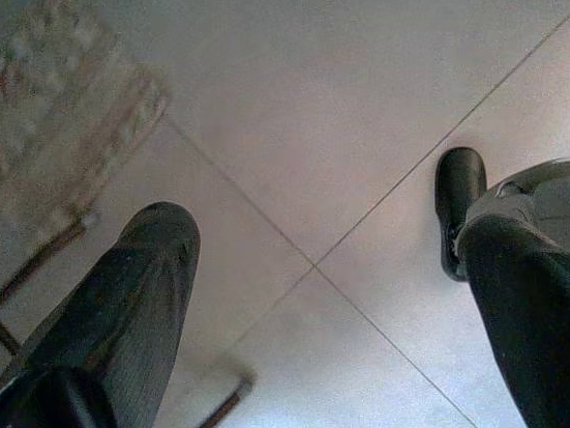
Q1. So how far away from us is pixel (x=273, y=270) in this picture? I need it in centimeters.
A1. 68.9cm

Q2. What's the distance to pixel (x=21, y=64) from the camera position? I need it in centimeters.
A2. 76.9cm

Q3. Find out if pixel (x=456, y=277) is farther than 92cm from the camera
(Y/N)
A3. N

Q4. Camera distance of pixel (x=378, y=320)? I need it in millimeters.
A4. 656mm

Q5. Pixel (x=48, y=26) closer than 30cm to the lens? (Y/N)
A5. N

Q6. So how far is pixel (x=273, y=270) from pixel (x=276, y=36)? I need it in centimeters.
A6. 36.3cm

